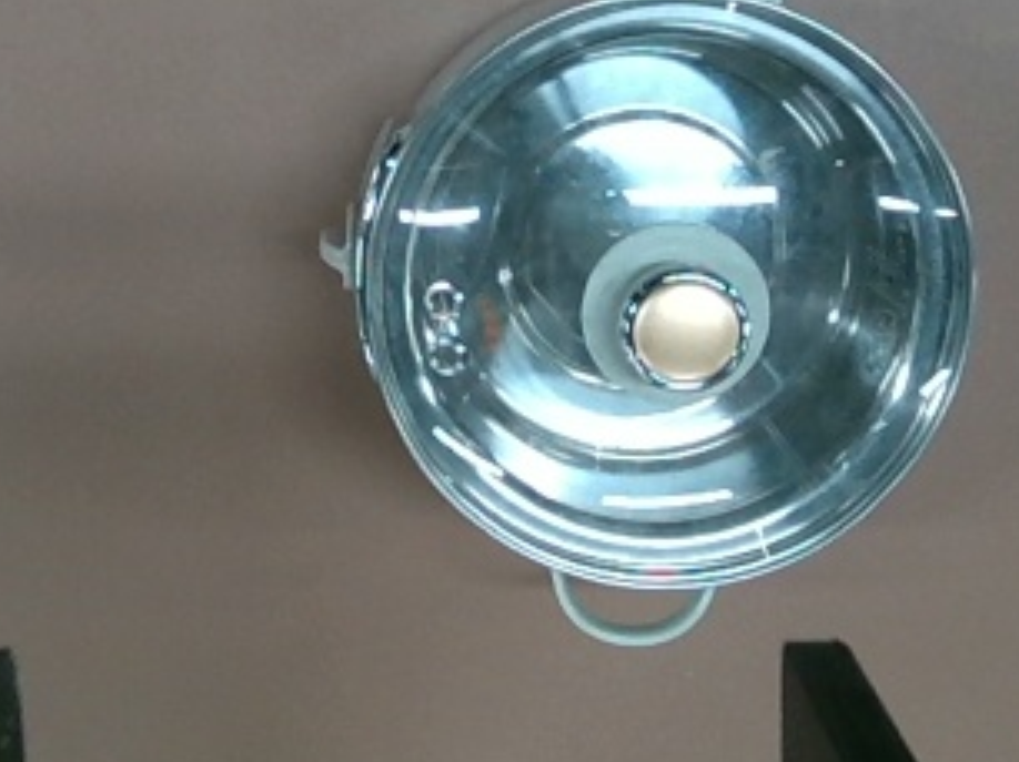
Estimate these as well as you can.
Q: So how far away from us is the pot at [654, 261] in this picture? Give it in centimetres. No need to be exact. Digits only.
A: 48
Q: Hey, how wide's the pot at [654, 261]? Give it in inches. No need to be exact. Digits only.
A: 9
